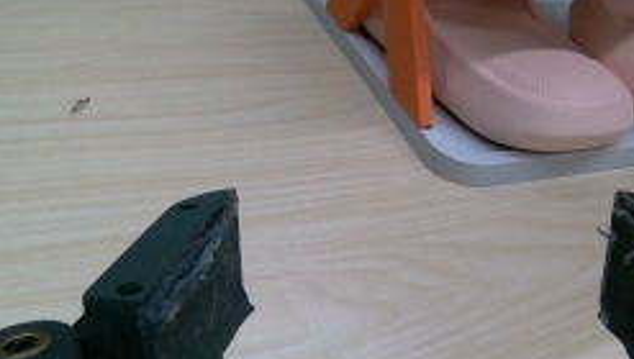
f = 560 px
Looking through the camera, the spot at pixel (532, 96) is about 237 mm away.
In camera coordinates, the spot at pixel (578, 229) has a depth of 226 mm.
Along the camera's viewing axis, the spot at pixel (519, 11) is 314 mm out.
The direct distance between the spot at pixel (578, 229) and the spot at pixel (519, 11) works out to 147 mm.
The distance of the spot at pixel (463, 73) from the spot at pixel (532, 96) is about 35 mm.
A straight line from the spot at pixel (494, 111) to the spot at pixel (275, 342) would be 142 mm long.
The spot at pixel (494, 111) appears at a camera distance of 245 mm.
Seen from the camera, of the spot at pixel (463, 73) and the spot at pixel (275, 342) the further one is the spot at pixel (463, 73).
